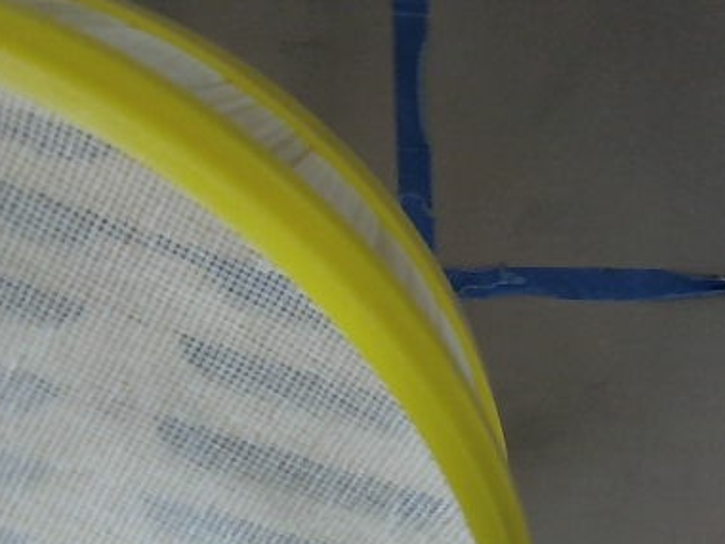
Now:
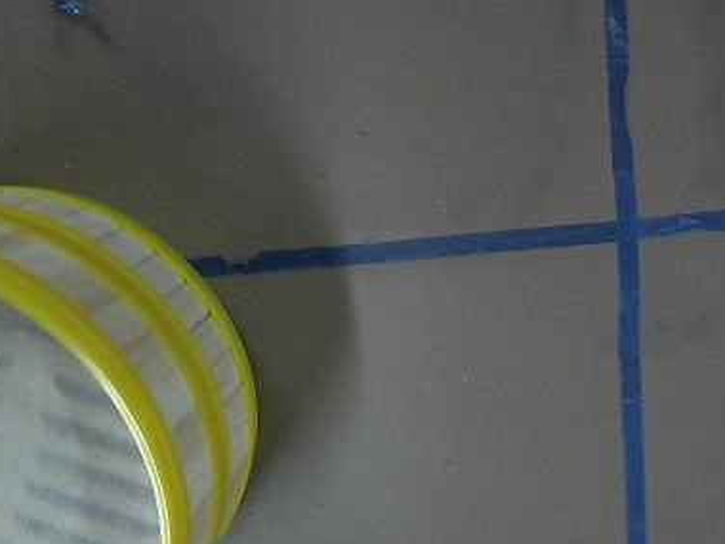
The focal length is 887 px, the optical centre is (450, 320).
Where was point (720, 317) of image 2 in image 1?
[554, 426]
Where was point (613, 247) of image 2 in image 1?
hidden
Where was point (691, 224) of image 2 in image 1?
[518, 284]
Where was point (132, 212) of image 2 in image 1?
out of view
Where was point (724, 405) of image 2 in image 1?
out of view
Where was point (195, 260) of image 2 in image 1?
out of view
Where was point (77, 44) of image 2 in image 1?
out of view
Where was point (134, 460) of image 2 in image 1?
out of view
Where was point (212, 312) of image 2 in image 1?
out of view
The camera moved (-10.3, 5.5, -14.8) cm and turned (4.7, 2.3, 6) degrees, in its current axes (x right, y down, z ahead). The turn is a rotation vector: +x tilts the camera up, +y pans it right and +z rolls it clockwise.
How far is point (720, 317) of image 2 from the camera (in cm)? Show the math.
Match in image 1: (554, 426)
Lens distortion: small
With the camera's turn undone = (554, 426) rotated by (-4.7, -2.3, -6) degrees = (534, 490)
Parallax in x = 534 − 720 = -186 px
Pixels from centre = 534 − 450 = 84 px
Depth = (focal length × move right − pixels from centre × move ahead) / parallax = (887 × (-10.3) − 84 × (-14.8)) / (-186) = (-9136.1 − (-1243.2)) / (-186) = -7892.9 / (-186) = 42.4 cm
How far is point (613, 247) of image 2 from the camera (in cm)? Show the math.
Match in image 1: hidden, so can't triangulate
Estimated depth ≈ 41.8 cm
